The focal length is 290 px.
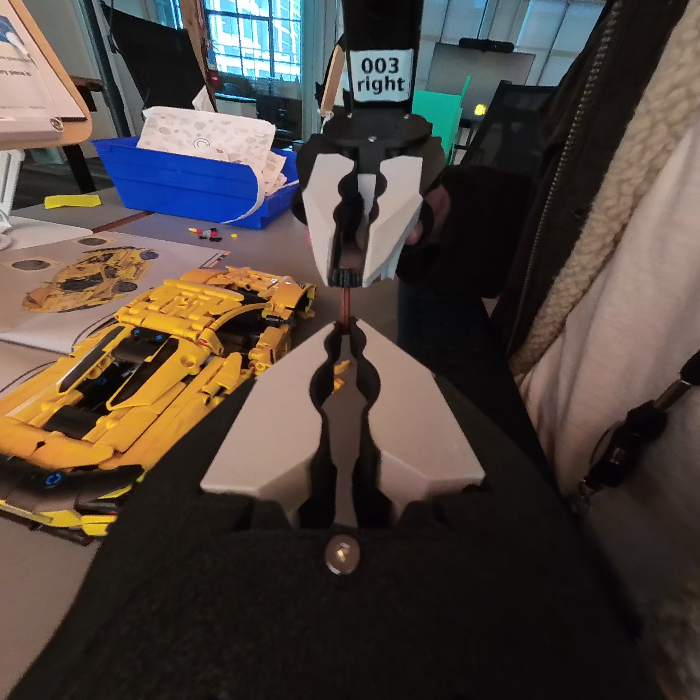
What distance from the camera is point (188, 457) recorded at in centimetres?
7.0

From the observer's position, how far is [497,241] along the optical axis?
0.290 m

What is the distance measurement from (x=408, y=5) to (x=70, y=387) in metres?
0.278

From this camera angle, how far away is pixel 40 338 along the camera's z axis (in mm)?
243

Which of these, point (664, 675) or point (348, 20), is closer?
point (664, 675)

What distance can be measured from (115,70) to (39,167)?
5.775 feet

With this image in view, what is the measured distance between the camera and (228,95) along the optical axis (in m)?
4.873

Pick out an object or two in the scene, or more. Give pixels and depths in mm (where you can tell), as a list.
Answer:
- large multi-pane window (253, 38)
- mint-green panel (435, 113)
- table (261, 242): 486 mm
- red axle (345, 308): 140 mm
- black gear (342, 277): 135 mm

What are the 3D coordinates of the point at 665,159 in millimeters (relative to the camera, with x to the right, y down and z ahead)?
(149, -90, 139)

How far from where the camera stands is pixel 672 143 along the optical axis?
13.4cm

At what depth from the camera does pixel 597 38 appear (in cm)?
16.2

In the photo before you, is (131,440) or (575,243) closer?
(131,440)

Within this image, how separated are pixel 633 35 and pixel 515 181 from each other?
0.519 feet

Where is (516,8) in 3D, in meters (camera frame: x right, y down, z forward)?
(2.684, -5.493, 4.725)

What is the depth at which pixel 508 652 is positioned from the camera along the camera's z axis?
4.0cm

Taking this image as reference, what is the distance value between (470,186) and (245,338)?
246mm

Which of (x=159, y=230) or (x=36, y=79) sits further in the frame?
(x=159, y=230)

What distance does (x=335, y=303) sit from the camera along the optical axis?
1.198 feet
